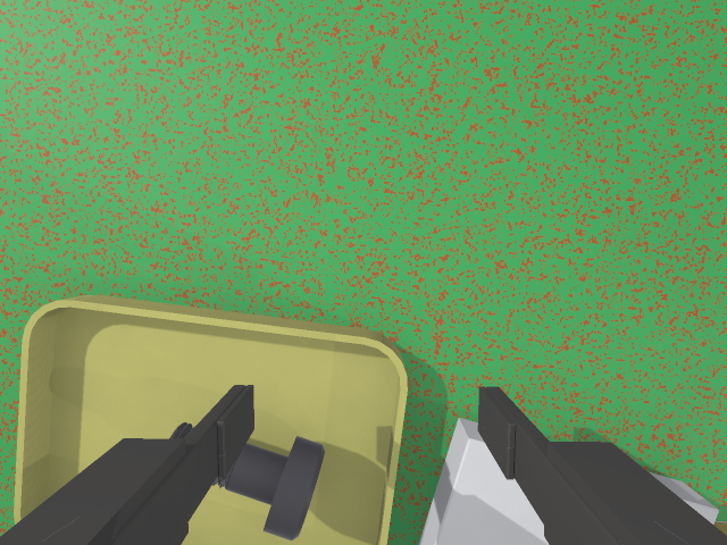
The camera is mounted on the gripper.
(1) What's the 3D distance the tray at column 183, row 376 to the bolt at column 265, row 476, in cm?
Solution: It's about 6.4 centimeters.
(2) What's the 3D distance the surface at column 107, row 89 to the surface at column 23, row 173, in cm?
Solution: It's about 5.8 centimeters.
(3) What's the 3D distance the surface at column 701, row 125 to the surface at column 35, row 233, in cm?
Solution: It's about 31.8 centimeters.
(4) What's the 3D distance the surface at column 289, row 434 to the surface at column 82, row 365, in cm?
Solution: It's about 10.8 centimeters.
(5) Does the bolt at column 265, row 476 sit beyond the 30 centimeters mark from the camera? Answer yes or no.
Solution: no
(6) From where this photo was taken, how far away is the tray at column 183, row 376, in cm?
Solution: Approximately 18.0 centimeters.
